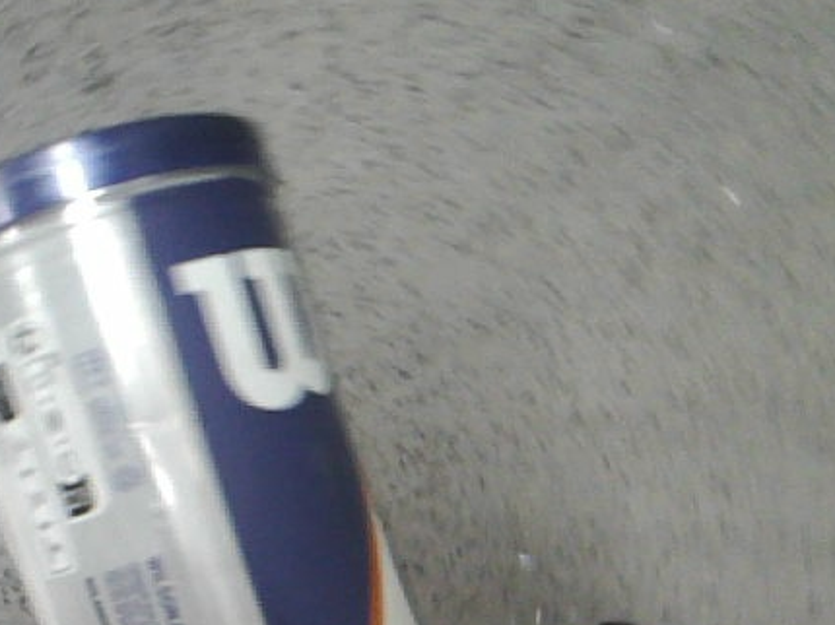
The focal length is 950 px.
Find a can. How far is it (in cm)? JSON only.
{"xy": [109, 282], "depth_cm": 16.3}
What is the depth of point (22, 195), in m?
0.161
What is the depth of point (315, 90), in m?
0.249
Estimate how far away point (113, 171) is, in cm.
16.2
